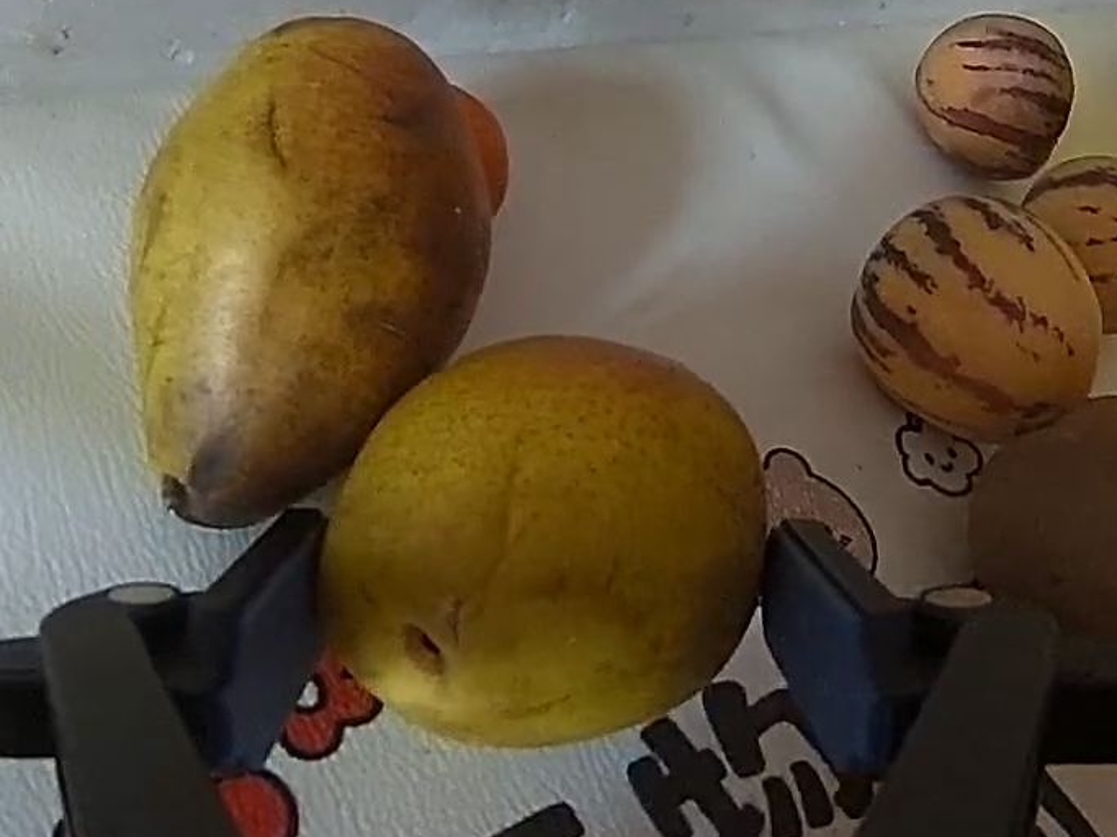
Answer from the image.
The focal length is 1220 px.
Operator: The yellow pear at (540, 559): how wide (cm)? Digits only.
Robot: 4.8
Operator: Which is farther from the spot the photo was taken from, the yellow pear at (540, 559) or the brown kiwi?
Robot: brown kiwi
